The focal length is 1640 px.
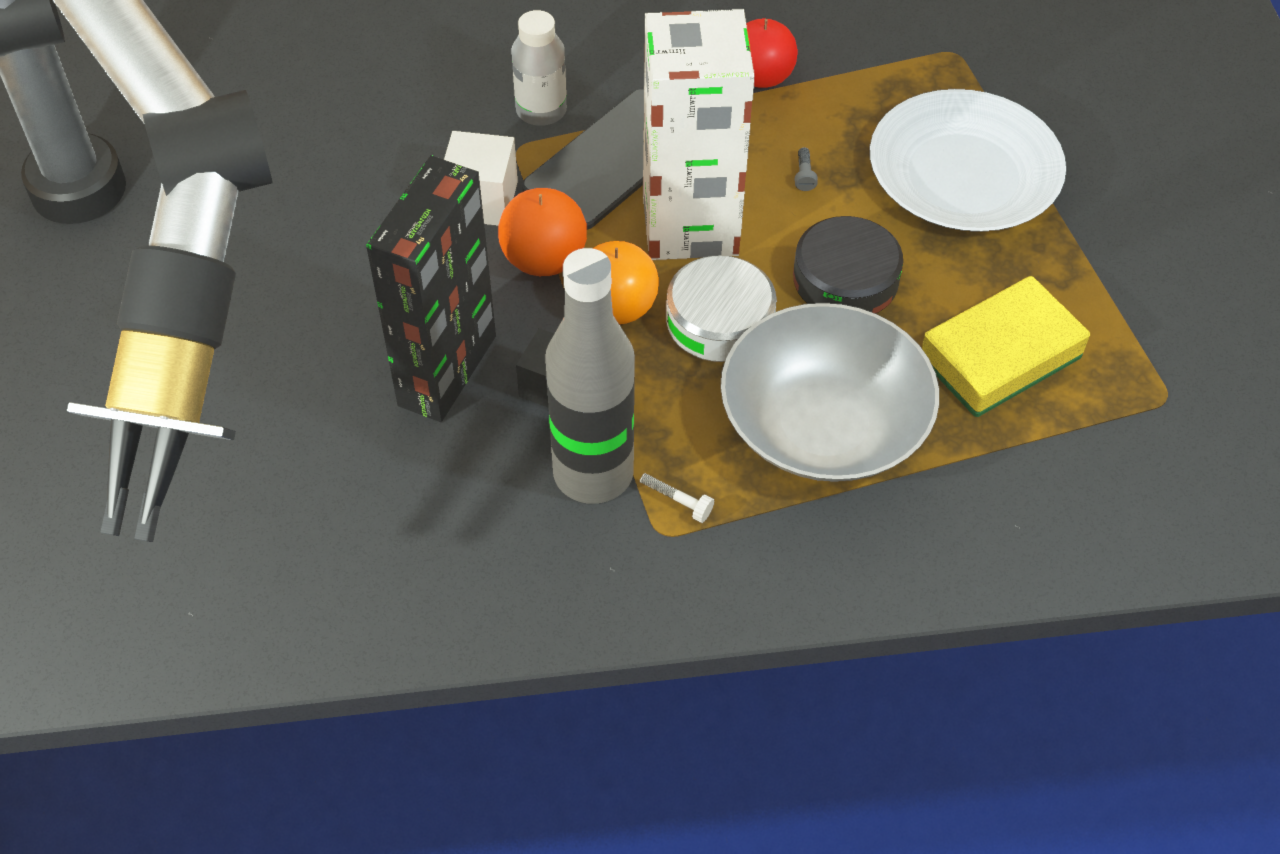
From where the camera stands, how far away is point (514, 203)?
1290mm

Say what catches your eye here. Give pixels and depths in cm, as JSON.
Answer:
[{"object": "bottle", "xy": [539, 70], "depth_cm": 137.3}]

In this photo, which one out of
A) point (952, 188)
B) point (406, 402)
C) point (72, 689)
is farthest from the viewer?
point (952, 188)

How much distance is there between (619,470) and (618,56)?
47.0 cm

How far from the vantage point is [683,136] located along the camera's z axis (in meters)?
1.222

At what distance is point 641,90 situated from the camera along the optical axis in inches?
56.56

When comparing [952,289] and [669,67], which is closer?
[669,67]

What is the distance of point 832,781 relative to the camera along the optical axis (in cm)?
178.5

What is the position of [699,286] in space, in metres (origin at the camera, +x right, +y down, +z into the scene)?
(0.046, -0.109, 1.275)

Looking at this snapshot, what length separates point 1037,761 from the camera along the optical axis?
1.800 m

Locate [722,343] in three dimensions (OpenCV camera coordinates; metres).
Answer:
(0.063, -0.064, 1.252)

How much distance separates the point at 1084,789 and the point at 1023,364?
28.62 inches

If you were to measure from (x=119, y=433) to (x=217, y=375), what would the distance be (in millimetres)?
274

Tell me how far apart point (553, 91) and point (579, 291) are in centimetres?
42.3

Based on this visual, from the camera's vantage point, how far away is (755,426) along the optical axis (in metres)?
1.225

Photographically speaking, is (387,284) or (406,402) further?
(406,402)

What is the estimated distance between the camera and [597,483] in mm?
1179

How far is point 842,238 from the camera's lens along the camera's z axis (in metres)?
1.304
